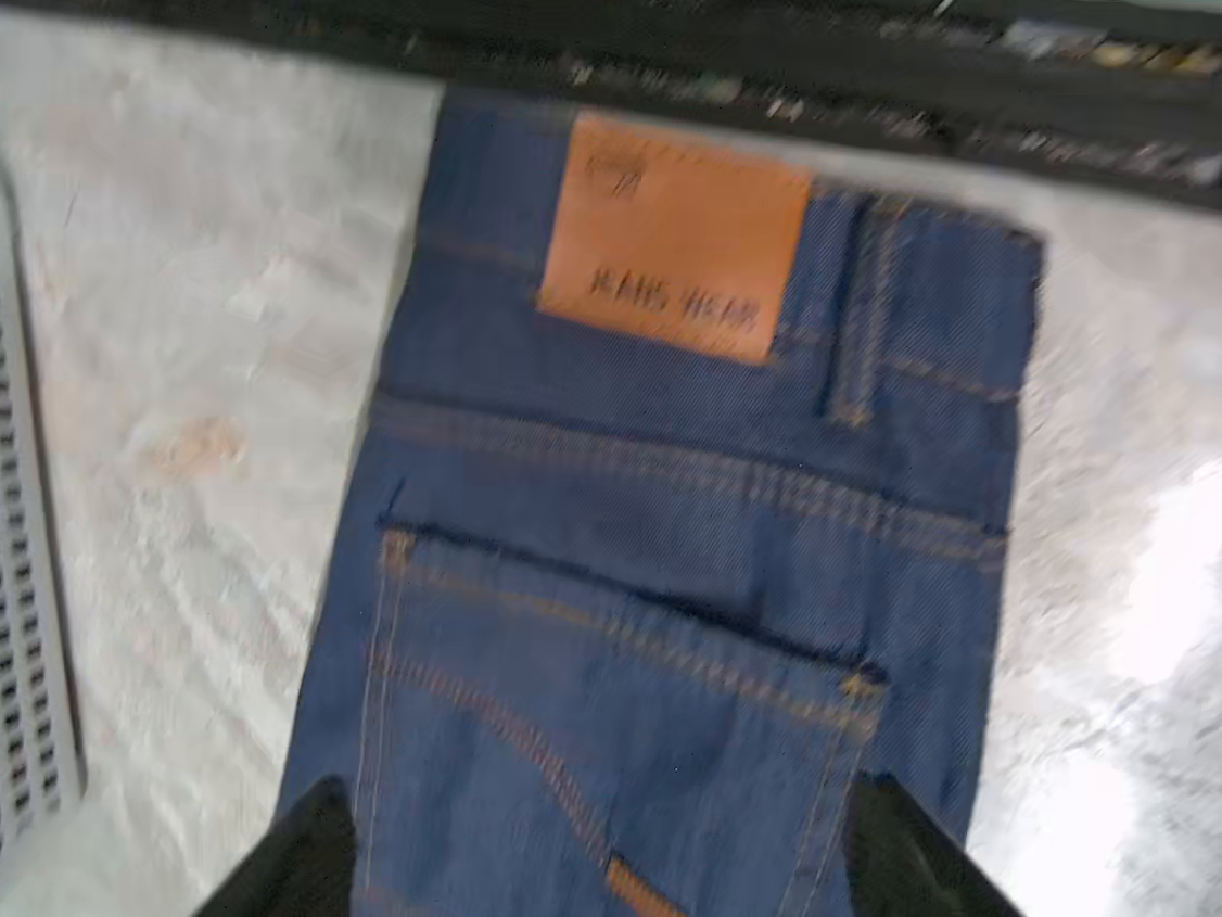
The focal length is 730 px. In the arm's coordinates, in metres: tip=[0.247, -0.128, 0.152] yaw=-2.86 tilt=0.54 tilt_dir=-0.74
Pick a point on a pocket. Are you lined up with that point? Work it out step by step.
Pocket: at (607, 763)
Where the gripper would land: (722, 569)
Offset right in the image ≈ -0.039 m
Offset up in the image ≈ -0.065 m
Image right, in the arm's axes = (cos(yaw), sin(yaw)) = (cos(-2.86), sin(-2.86)) = (-0.961, -0.278)
Image up, in the arm's axes = (-sin(yaw), cos(yaw)) = (0.278, -0.961)
Move = offset right · image right + offset up · image up = -0.039 · (-0.961, -0.278) + (-0.065) · (0.278, -0.961) = (0.019, 0.073) m
Goal = tip + move = (0.247, -0.128) + (0.019, 0.073) = (0.266, -0.055) m
Distance to move = √(0.019² + 0.073²) = 0.075 m
Lined up (within 0.02 m)? 0.075 ≥ 0.02, so no
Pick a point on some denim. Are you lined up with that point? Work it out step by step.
Denim: at (665, 600)
Where the gripper would land: (722, 569)
Offset right in the image ≈ -0.019 m
Offset up in the image ≈ -0.011 m
Image right, in the arm's axes = (cos(yaw), sin(yaw)) = (cos(-2.86), sin(-2.86)) = (-0.961, -0.278)
Image up, in the arm's axes = (-sin(yaw), cos(yaw)) = (0.278, -0.961)
Move = offset right · image right + offset up · image up = -0.019 · (-0.961, -0.278) + (-0.011) · (0.278, -0.961) = (0.015, 0.016) m
Goal = tip + move = (0.247, -0.128) + (0.015, 0.016) = (0.262, -0.112) m
Distance to move = √(0.015² + 0.016²) = 0.022 m
Lined up (within 0.02 m)? 0.022 ≥ 0.02, so no
